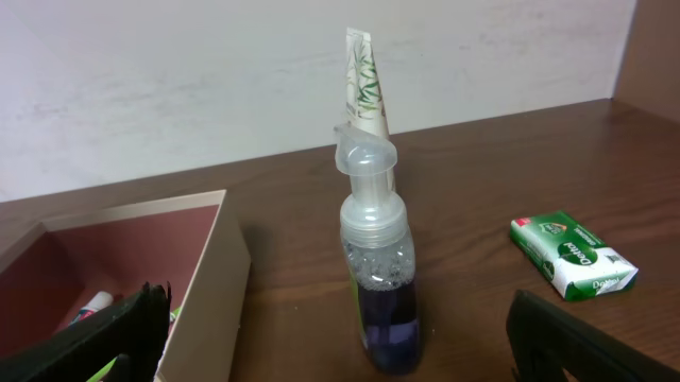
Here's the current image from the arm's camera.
Input: How do I get the green packet at (584, 268) to the location of the box at (164, 240)? Answer in camera directions: left/right, up/down, forward/back.
Output: 37.5 centimeters to the left, 1.2 centimeters up, 7.8 centimeters forward
Input: hey, in this photo is the bottle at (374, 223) on the left or right side of the green packet?
Output: left
Input: Would carrying the box at (164, 240) to the bottle move it farther from the camera or closer to the camera?
Output: closer
